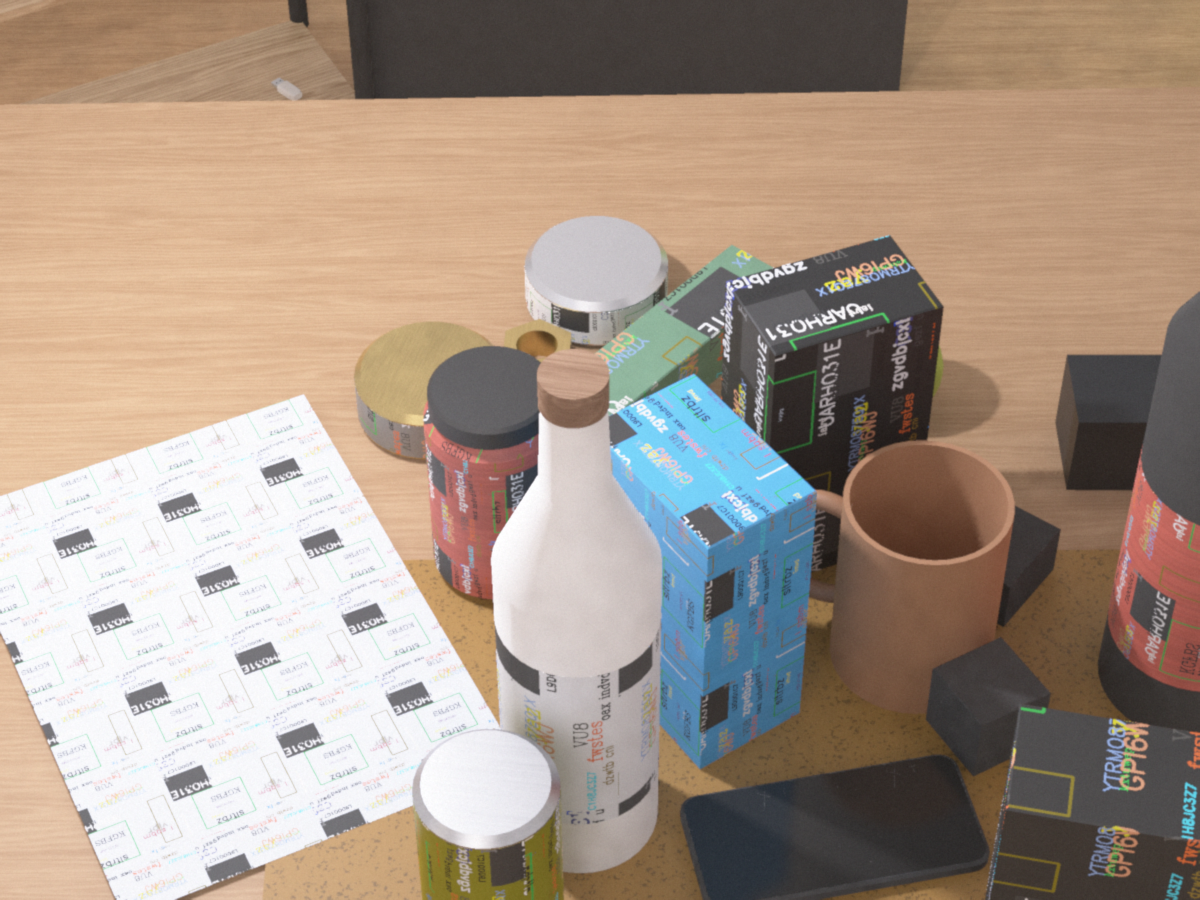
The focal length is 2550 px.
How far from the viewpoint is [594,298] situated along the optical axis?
58.50 inches

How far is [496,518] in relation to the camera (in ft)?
4.31

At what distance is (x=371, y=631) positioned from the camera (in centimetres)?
135.1

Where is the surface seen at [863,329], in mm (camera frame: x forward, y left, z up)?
(1260, -130, 59)

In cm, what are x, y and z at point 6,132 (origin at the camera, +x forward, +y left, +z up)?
(165.3, 38.4, 20.6)

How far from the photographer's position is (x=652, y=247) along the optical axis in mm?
1517

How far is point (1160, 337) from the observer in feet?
4.96

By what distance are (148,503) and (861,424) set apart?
1.319 ft

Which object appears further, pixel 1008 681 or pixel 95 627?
pixel 95 627

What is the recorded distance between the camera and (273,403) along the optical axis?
147.7cm

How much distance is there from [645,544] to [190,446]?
0.41 metres

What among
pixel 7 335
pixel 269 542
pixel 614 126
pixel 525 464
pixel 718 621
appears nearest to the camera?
pixel 718 621

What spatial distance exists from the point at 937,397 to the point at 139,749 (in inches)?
19.68

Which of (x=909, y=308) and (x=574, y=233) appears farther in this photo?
(x=574, y=233)

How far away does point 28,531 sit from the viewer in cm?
140.3

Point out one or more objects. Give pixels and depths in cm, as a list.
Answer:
- jar (479, 456): 128.5 cm
- block (1104, 418): 138.8 cm

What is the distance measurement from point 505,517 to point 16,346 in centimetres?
36.9

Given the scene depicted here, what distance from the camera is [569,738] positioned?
1168 millimetres
